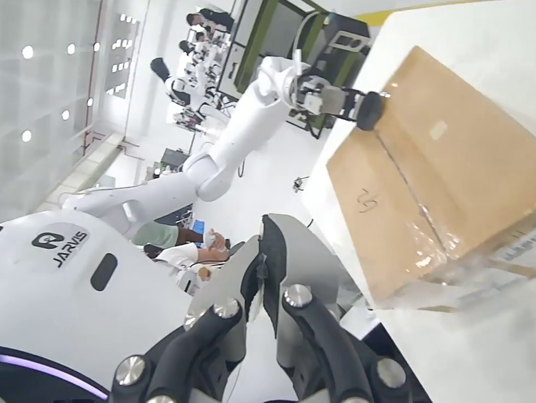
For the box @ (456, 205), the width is 25 centimetres.
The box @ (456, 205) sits 27 centimetres from the camera.
